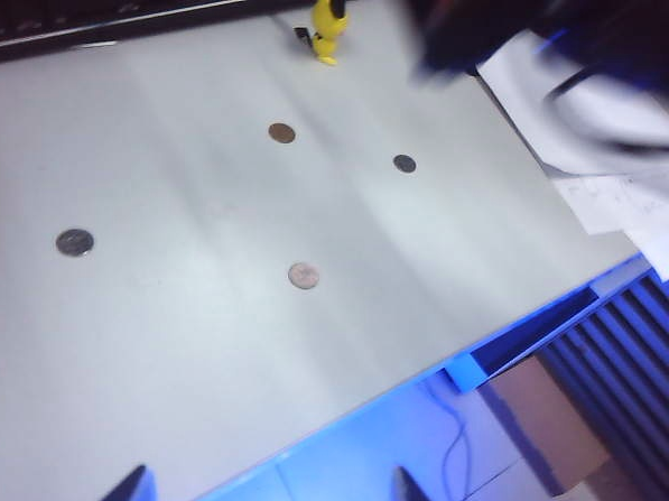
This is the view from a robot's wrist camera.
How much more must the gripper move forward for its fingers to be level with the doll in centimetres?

~40.0 centimetres

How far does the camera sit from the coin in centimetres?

~38.1 centimetres

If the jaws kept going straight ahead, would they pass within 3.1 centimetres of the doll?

no

